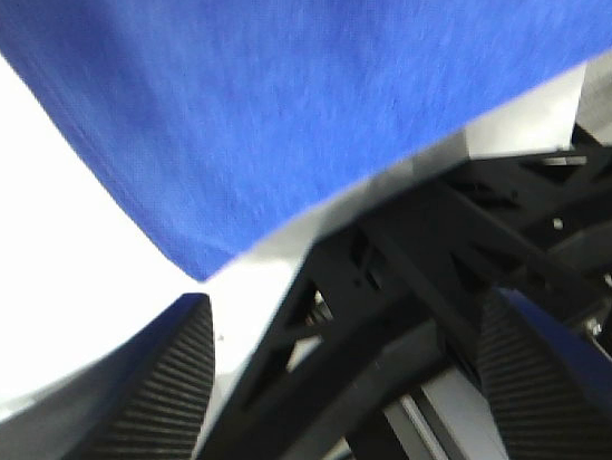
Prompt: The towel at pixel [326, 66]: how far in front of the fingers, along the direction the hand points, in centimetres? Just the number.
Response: 6

